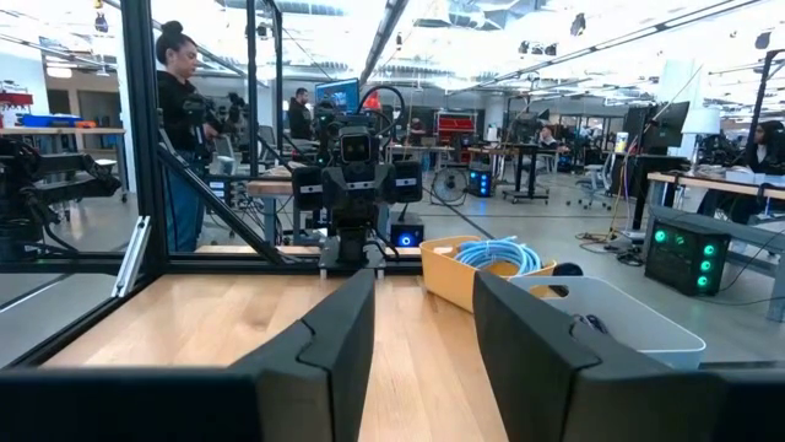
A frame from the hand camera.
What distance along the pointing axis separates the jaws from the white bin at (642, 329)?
The white bin at (642, 329) is 11.0 inches ahead.

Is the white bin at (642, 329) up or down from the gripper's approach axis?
You'd move down.

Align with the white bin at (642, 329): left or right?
I'd say right.

